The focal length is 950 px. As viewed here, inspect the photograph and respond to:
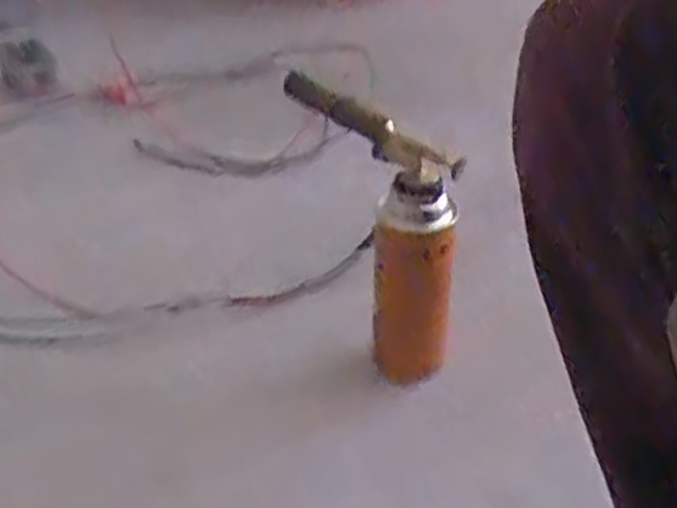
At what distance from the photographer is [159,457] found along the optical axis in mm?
811

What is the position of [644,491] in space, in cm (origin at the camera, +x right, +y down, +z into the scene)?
(14.7, 11.4, 45.3)

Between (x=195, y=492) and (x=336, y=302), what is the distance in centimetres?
27.2

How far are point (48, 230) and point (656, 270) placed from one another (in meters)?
0.64

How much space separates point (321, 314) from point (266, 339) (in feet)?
0.23

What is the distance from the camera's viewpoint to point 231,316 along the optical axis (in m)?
0.92

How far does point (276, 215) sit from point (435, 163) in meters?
0.47

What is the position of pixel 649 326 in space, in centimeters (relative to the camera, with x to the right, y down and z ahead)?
(14.4, 3.4, 43.9)

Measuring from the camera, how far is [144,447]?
2.632ft

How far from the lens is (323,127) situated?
4.242ft

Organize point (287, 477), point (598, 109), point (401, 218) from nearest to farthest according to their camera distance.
1. point (598, 109)
2. point (401, 218)
3. point (287, 477)

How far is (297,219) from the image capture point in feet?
4.08

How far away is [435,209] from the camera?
2.531 ft

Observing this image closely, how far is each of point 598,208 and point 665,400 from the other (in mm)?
102

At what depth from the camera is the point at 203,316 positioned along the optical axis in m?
0.91

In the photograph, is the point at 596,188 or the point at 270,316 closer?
the point at 596,188

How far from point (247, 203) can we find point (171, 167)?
16.9 cm

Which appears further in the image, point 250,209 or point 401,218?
point 250,209

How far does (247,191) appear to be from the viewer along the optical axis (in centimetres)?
112.2

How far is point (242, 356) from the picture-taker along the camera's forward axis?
3.160 feet

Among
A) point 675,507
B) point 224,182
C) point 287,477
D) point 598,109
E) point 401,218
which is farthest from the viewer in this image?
point 224,182

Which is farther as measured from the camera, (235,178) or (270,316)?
(235,178)

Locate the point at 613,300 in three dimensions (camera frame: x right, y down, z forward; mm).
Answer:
(125, 21, 429)
